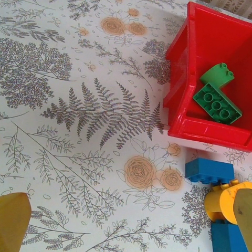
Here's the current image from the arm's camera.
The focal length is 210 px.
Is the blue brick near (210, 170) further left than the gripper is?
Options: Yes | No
No
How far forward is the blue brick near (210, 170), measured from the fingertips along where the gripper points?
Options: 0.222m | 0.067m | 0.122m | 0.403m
0.122m
